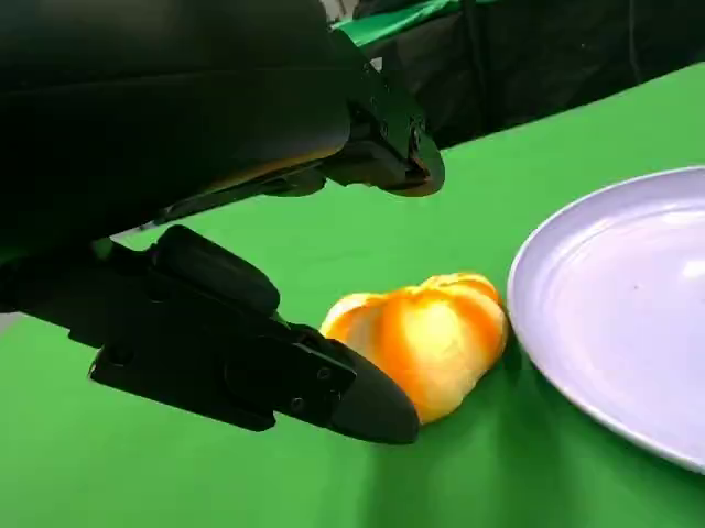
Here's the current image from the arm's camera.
How long would a straight line from the plate seen at <618, 320> to point <308, 235> be? 285 mm
Estimate the camera's range to the plate seen at <618, 320>. 211 mm
Can you tell how far point <636, 22> is from the camera? 662 mm
Does point <110, 399> lie beyond 200 mm of the camera? True or false? True
From this vantage point, how far off is point <115, 458>? 271 mm
What's the depth to point <434, 228>? 353 mm
